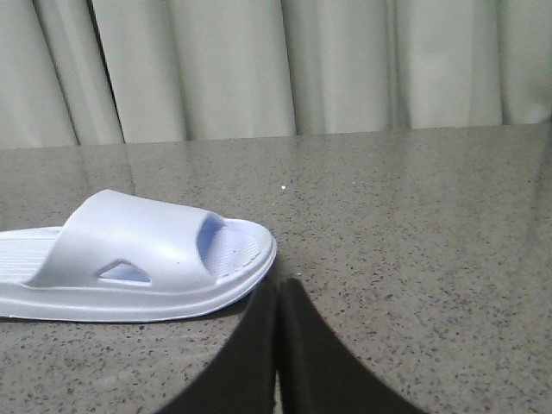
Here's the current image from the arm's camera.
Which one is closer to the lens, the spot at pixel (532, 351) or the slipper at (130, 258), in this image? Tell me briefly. the spot at pixel (532, 351)
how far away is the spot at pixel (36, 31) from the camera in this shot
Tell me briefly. Looks like 60.4 centimetres.
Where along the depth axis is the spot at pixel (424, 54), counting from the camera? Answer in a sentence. The camera is 57.7 centimetres from the spot at pixel (424, 54).
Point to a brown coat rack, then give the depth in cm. I can't see the brown coat rack here.
